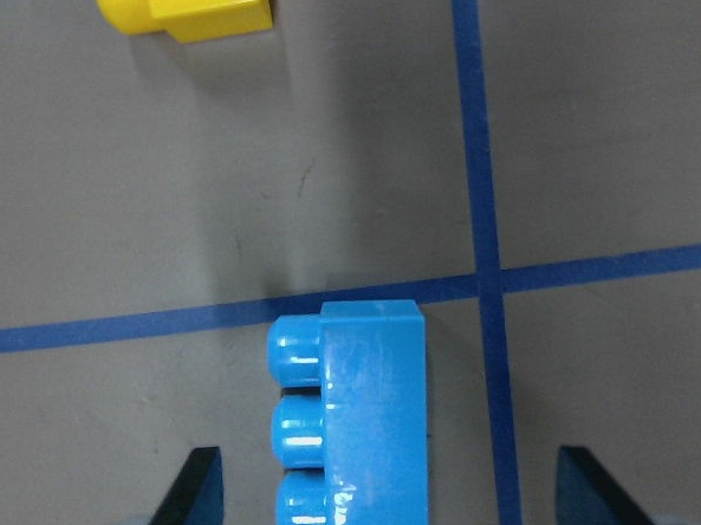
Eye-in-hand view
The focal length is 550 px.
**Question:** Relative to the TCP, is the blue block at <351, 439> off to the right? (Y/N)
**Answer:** N

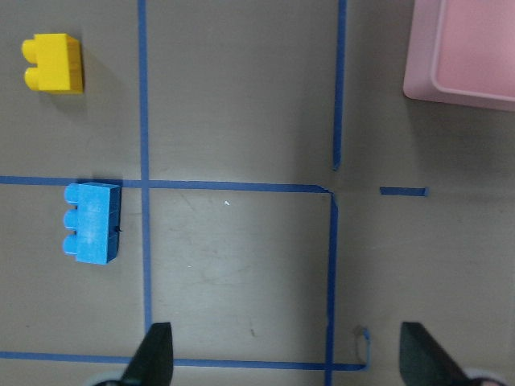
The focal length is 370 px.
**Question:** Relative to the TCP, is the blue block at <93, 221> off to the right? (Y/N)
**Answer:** N

